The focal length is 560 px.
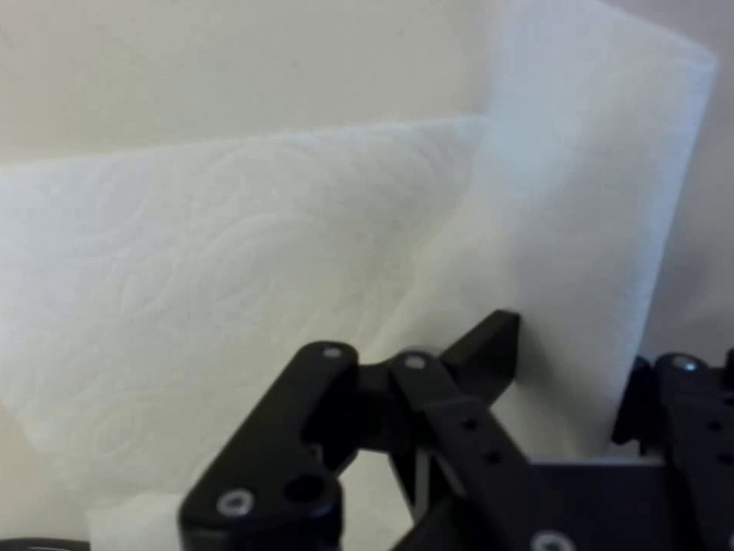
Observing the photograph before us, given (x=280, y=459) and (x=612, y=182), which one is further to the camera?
(x=612, y=182)

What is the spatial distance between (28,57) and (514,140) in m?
0.131

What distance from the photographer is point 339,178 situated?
16.3 cm

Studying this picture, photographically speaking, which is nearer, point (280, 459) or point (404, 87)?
point (280, 459)

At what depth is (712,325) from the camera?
173mm

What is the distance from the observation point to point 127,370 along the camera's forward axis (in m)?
0.189

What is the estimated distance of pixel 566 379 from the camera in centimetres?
14.2

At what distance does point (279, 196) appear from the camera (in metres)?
0.166

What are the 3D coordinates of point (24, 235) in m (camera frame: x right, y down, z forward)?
(-0.101, -0.012, 0.174)

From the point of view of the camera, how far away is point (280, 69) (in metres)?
0.153

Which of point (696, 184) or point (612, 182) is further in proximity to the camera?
point (696, 184)

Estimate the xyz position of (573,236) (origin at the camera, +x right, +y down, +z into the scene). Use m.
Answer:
(0.052, -0.010, 0.138)

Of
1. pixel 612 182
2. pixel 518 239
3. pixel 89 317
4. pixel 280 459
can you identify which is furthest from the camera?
pixel 89 317

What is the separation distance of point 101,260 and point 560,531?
15.3cm

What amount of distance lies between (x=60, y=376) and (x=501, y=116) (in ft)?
0.528

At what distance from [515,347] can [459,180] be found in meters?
0.051

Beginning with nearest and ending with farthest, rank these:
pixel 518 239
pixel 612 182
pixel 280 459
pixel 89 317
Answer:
pixel 280 459, pixel 612 182, pixel 518 239, pixel 89 317

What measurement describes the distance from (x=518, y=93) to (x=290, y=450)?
107 millimetres

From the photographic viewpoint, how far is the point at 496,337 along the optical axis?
0.144m

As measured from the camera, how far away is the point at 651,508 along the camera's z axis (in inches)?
3.22

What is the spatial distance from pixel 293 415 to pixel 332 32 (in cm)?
9.9

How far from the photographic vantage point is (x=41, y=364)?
0.190 meters

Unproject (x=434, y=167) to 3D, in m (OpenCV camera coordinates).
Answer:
(0.020, -0.031, 0.160)
